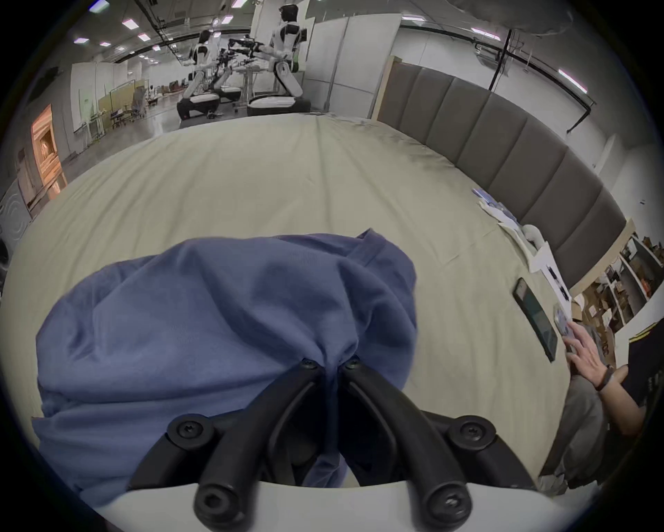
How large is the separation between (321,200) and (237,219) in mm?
113

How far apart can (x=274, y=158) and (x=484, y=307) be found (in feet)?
1.344

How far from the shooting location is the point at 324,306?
124 millimetres

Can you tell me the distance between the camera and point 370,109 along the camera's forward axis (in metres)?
1.931

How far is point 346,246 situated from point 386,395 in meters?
0.124

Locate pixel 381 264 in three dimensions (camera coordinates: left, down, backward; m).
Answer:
(-0.041, -0.002, -0.160)

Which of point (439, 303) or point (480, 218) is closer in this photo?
point (439, 303)

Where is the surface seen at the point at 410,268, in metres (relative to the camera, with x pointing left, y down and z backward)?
(-0.070, 0.002, -0.166)

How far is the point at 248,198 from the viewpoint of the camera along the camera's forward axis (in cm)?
23.2

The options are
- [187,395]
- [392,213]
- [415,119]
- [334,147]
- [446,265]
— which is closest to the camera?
[187,395]

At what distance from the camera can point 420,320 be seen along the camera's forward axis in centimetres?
17.2

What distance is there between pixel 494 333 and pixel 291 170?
1.231ft

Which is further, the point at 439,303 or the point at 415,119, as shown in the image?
the point at 415,119

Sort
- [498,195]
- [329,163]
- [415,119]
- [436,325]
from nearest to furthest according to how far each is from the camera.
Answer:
[436,325]
[329,163]
[498,195]
[415,119]

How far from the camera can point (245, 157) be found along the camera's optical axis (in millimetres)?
310

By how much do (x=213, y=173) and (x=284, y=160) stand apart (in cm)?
12.9

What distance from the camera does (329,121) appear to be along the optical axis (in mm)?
590

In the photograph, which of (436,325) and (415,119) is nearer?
(436,325)

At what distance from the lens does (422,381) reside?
0.442 feet

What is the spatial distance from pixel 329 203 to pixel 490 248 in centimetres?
30.2

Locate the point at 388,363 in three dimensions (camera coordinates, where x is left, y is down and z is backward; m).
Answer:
(-0.039, 0.067, -0.123)

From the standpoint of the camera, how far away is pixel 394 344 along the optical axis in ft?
0.415

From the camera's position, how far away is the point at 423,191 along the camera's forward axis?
0.348 m
